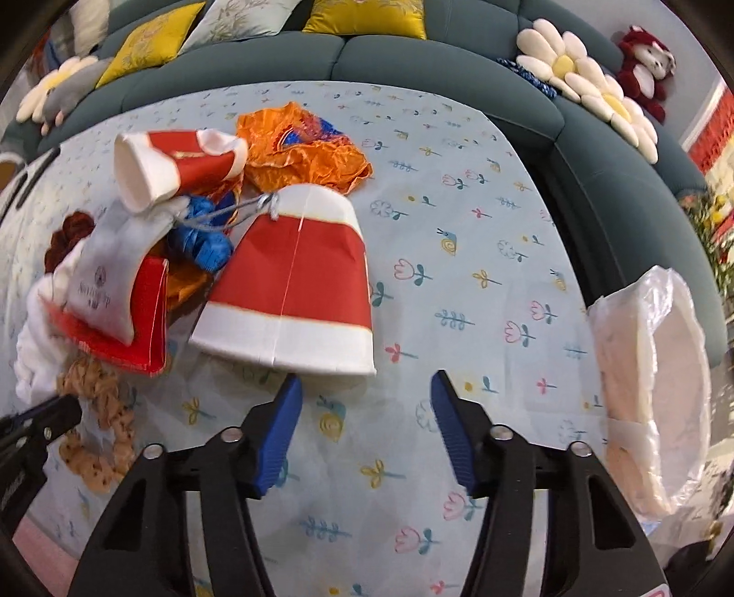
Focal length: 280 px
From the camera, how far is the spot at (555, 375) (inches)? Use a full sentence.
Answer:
Relative to the camera, the spot at (555, 375) sits at a depth of 6.0 inches.
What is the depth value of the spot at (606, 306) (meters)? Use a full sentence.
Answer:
Relative to the camera, the spot at (606, 306) sits at a depth of 0.203 meters.
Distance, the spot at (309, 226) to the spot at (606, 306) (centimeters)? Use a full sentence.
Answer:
The vector from the spot at (309, 226) to the spot at (606, 306) has a length of 26.8 centimeters.
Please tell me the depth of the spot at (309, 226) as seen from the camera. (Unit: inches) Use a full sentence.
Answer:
The spot at (309, 226) is at a depth of 5.0 inches.
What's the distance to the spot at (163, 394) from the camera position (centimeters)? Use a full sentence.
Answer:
The camera is separated from the spot at (163, 394) by 12.0 centimeters.
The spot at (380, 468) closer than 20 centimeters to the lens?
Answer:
Yes
